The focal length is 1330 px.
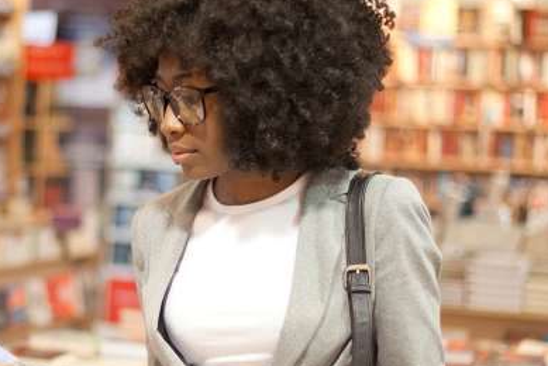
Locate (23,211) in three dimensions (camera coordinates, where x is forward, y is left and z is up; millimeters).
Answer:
(8973, 1705, -195)

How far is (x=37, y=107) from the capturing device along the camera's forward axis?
11.4 m

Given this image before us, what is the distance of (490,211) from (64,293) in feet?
9.11

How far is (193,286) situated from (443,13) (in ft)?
31.4

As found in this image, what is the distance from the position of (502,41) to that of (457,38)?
1.35 ft

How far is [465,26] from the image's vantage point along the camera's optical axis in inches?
443

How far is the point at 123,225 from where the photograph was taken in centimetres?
1188

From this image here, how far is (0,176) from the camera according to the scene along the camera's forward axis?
893 cm

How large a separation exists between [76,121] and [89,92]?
43cm

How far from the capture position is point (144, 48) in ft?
6.47

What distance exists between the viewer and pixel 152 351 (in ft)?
6.32

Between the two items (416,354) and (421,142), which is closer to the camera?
(416,354)

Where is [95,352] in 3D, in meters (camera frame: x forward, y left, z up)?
(4.49, 0.61, -0.58)

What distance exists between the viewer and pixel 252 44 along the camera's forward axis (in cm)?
182

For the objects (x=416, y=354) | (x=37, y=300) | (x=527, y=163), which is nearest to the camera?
(x=416, y=354)

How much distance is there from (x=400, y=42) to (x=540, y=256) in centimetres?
546

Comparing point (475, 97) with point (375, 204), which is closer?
point (375, 204)

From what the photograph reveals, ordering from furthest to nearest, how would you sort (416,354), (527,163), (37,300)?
(527,163) > (37,300) > (416,354)

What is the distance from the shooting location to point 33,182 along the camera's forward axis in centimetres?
1151

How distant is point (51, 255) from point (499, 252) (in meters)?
3.06

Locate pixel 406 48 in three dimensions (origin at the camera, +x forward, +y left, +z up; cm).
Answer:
(1154, -113, 115)

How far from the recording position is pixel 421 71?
11.5 m

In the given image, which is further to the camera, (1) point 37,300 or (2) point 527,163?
(2) point 527,163
